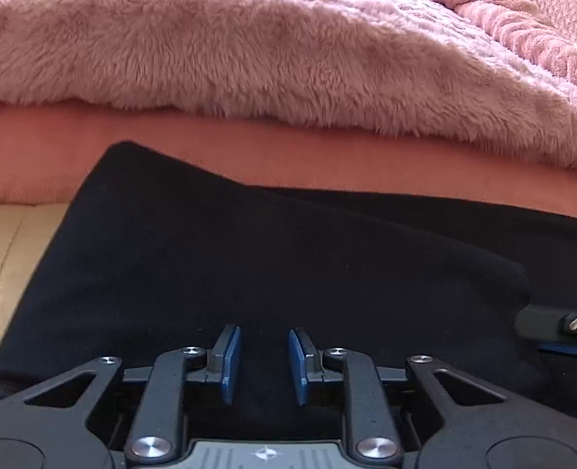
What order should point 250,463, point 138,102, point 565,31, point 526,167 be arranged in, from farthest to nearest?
point 565,31 > point 526,167 > point 138,102 > point 250,463

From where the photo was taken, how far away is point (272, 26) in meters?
0.240

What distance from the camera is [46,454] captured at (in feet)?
0.162

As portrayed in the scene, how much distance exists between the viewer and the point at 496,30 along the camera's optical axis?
83.7 cm

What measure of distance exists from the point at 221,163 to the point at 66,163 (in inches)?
4.11

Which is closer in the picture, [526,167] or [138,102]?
[138,102]

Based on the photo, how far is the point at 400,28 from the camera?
0.270 m

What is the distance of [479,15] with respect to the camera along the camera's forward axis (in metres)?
0.925

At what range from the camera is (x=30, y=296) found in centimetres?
13.9

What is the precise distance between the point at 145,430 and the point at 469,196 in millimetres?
321

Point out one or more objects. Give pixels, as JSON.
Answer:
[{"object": "black pants", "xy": [264, 261]}]

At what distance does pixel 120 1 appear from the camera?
8.10 inches

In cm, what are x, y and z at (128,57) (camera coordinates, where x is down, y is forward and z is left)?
(-11.7, 21.9, 10.2)

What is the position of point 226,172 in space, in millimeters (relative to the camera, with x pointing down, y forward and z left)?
(-41, 251, 41)

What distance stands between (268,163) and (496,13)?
3.375ft

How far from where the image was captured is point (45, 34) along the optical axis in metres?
0.195

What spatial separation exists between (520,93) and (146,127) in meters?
0.340

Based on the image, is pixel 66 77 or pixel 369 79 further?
pixel 369 79
